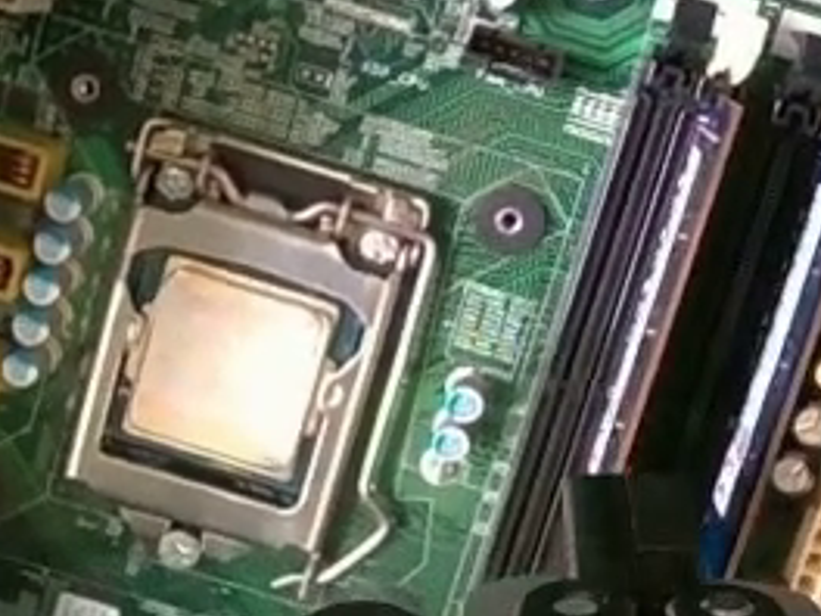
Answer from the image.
**Question:** To grasp the processor socket at <272, 287>, what opening width is needed in meters?
**Answer:** In reality, the processor socket at <272, 287> is 0.050 metres wide.

**Question:** Give me the range from the camera to the processor socket at <272, 287>. Answer in meters.
**Answer:** From the viewpoint of this photo, the processor socket at <272, 287> is 0.206 metres away.

